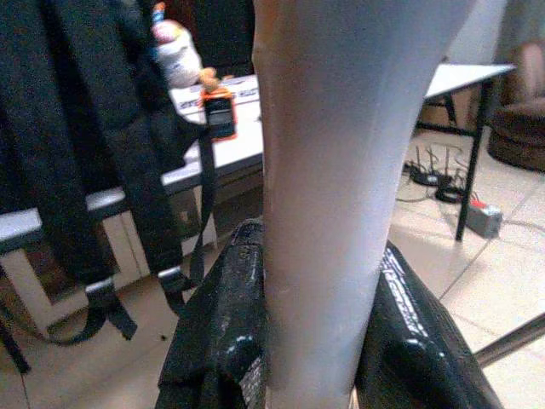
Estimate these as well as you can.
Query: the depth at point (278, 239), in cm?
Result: 6.0 cm
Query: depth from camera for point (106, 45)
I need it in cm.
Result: 29.6 cm
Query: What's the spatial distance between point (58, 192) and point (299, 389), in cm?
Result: 30.2 cm
